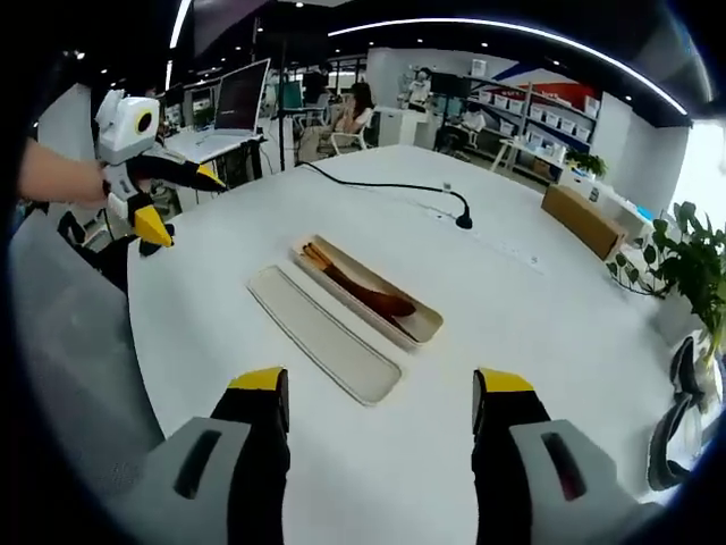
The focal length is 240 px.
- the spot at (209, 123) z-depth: 2.01m
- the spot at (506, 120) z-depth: 4.05m
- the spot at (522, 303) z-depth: 0.32m
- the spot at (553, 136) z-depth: 3.44m
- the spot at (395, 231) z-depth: 0.44m
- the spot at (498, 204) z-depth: 0.60m
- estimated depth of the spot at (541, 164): 3.66m
